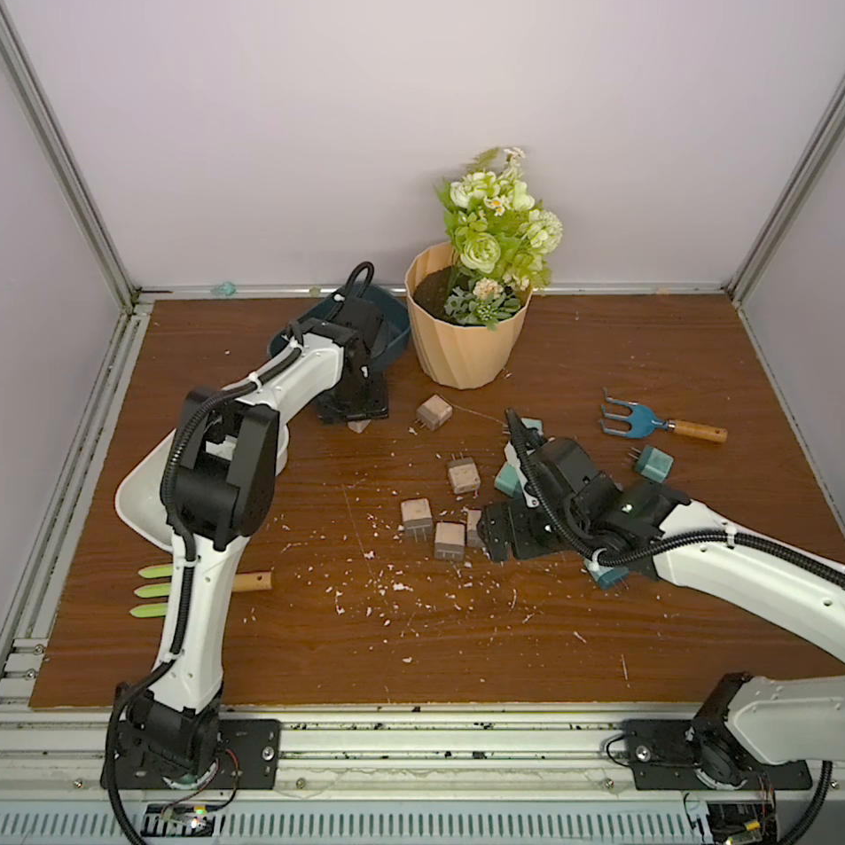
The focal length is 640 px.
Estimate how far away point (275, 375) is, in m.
0.668
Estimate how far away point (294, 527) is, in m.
0.935
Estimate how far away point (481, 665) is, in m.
0.814
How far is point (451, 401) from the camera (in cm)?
107.0
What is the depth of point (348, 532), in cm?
93.0
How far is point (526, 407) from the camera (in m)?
1.062
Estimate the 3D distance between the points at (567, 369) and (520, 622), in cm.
44.5
